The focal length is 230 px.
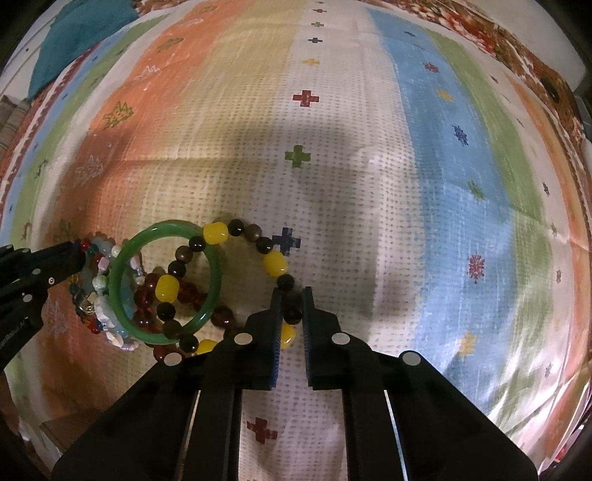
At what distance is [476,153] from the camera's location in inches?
5.77

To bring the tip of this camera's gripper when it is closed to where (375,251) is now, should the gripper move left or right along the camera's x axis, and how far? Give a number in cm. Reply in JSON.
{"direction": "right", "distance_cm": 4.4}

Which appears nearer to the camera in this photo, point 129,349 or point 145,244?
point 129,349

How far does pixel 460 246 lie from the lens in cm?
12.6

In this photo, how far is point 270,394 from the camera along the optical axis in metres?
0.104

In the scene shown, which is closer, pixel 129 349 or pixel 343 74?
pixel 129 349

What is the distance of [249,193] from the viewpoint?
0.434 ft

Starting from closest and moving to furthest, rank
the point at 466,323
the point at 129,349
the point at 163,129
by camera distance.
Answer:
1. the point at 129,349
2. the point at 466,323
3. the point at 163,129

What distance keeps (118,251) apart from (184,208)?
0.055 m

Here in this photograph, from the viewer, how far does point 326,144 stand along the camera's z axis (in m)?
0.140

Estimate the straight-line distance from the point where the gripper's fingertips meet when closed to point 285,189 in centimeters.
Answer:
6.8

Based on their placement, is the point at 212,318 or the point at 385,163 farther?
the point at 385,163

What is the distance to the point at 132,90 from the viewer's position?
0.157 meters

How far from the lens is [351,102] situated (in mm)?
150

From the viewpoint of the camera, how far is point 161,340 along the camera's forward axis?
3.70 inches

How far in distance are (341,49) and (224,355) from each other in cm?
27.2

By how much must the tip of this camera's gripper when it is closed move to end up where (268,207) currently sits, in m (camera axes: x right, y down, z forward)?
(-0.017, -0.057, 0.001)

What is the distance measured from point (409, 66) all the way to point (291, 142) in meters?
0.183

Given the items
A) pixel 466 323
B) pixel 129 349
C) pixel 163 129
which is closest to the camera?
pixel 129 349

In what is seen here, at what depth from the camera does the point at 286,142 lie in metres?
0.141

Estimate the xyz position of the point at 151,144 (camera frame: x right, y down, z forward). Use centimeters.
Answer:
(-11.4, -7.7, 14.1)

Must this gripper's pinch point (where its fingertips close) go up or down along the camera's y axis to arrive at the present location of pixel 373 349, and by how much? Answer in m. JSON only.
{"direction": "down", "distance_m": 0.023}

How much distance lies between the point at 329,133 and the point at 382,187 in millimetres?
52

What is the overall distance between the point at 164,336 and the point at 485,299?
0.209 metres

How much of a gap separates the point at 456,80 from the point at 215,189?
0.309 metres

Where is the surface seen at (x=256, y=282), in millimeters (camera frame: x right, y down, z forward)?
(-21, 22, 121)

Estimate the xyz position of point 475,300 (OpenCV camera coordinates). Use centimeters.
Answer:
(12.7, 4.2, 11.9)
